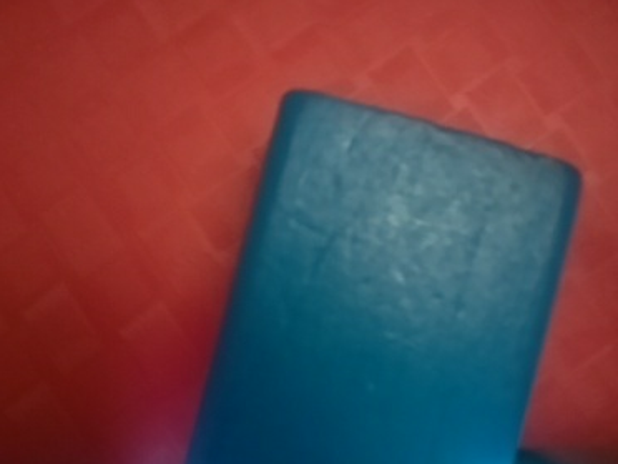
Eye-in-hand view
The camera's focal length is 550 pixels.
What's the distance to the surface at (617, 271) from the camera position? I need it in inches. approximately 3.7 inches
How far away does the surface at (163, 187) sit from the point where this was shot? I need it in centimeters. approximately 9.4 centimeters
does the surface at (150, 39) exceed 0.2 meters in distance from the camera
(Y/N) N
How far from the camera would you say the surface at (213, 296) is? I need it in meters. approximately 0.092 meters
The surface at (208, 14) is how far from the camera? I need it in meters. approximately 0.098 meters
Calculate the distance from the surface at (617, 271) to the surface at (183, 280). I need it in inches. approximately 2.9 inches
